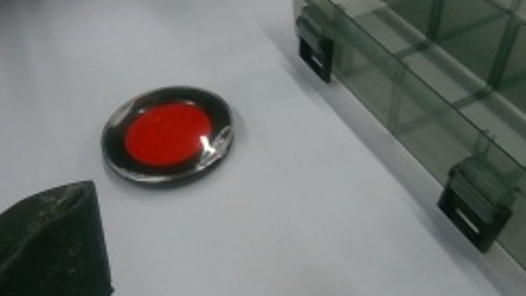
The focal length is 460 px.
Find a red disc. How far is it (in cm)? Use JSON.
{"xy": [165, 133], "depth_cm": 21.7}
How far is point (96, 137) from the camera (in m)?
0.23
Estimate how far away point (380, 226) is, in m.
0.19
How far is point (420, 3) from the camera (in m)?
0.26
